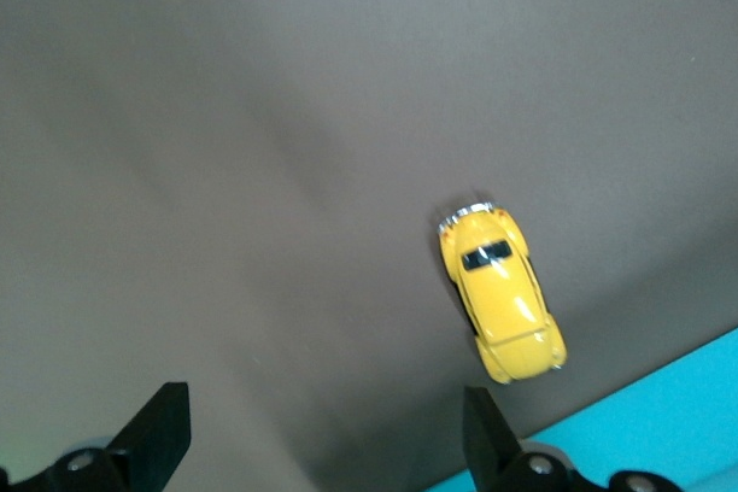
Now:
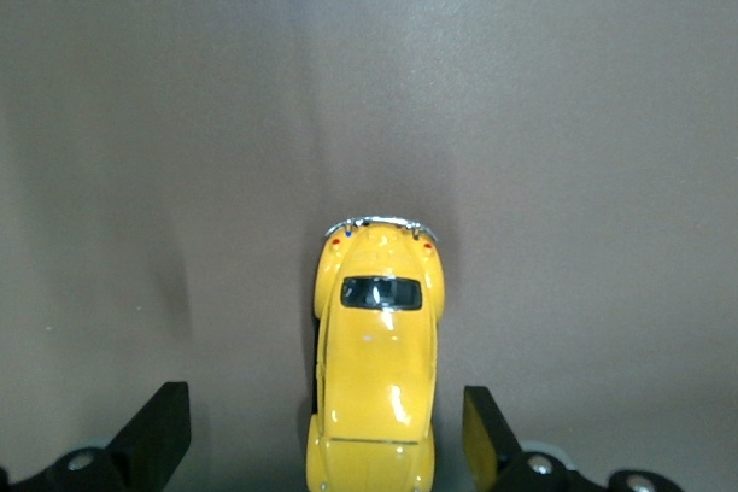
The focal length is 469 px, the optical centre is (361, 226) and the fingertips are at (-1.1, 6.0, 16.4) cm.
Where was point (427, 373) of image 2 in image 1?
[532, 288]
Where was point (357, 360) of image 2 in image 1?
[489, 297]
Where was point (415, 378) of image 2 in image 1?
[527, 294]
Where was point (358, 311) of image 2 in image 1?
[477, 270]
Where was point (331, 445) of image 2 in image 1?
[494, 349]
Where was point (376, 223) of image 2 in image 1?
[465, 215]
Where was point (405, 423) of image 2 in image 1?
[533, 321]
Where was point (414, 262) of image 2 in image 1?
[497, 228]
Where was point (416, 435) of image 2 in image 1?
[542, 324]
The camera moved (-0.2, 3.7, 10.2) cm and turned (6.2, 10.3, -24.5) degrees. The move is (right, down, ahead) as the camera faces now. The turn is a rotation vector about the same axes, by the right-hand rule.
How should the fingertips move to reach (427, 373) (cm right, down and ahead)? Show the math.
Same point in image 1: (532, 288)
Lens distortion: small
Without the rotation = (532, 288) rotated by (-6.2, -10.3, 24.5) degrees = (397, 383)
Shift in x = 397 - 427 = -30 px
Pixels from centre = 397 - 361 = 36 px
Depth = (focal length * move right - pixels from centre * move ahead) / shift = (469 * (-0.2) - 36 * 10.2) / (-30) = (-93.8 - 367.2) / (-30) = -461 / (-30) = 15.4 cm
Right of the camera = (x - centre x) * depth / focal length = (427 - 361) * 15.4 / 469 = 2.2 cm
Down from the camera = (y - centre y) * depth / focal length = (373 - 226) * 15.4 / 469 = 4.8 cm
Offset = (right, down, depth) - fingertips = (2.2, 4.8, 15.4) - (-1.1, 6.0, 16.4) = (3.3, -1.2, -1.0) cm
Between the fingers? maybe
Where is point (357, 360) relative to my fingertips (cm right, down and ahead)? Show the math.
Same point in image 1: (489, 297)
Lens distortion: small, but the point shifts too little to triangulate reliably
Depth by eye ~ 15.0 cm
Right of the camera = (x - centre x) * depth / focal length = (357 - 361) * 15.0 / 469 = -0.1 cm
Down from the camera = (y - centre y) * depth / focal length = (360 - 226) * 15.0 / 469 = 4.3 cm
Offset = (right, down, depth) - fingertips = (-0.1, 4.3, 15.0) - (-1.1, 6.0, 16.4) = (1.0, -1.7, -1.4) cm
Between the fingers? maybe
